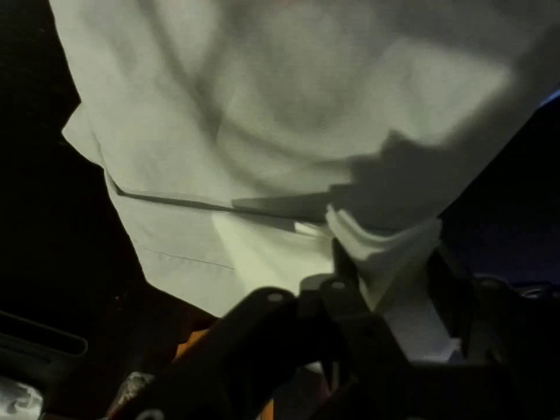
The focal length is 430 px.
Prompt: Range to the spot at (x=376, y=62)?
(a) 15.2 inches
(b) 1.7 inches
(c) 3.6 inches
(d) 7.4 inches
Response: d

Prompt: Range to the spot at (x=529, y=273)?
(a) 27.7 inches
(b) 13.0 inches
(c) 6.1 inches
Response: b

Prompt: Range to the spot at (x=144, y=372)?
(a) 31.8 inches
(b) 21.7 inches
Response: b

Prompt: Range to the spot at (x=320, y=98)?
(a) 12.0 inches
(b) 8.0 inches
Response: b

Prompt: Range to the spot at (x=3, y=121)?
(a) 10.7 inches
(b) 18.6 inches
Response: a

Prompt: Range to the spot at (x=160, y=78)?
(a) 4.4 inches
(b) 8.3 inches
(c) 15.3 inches
Response: b

Prompt: Need depth of the spot at (x=70, y=20) from the camera.
(a) 7.7 inches
(b) 12.5 inches
(c) 4.7 inches
(d) 20.3 inches
Response: a

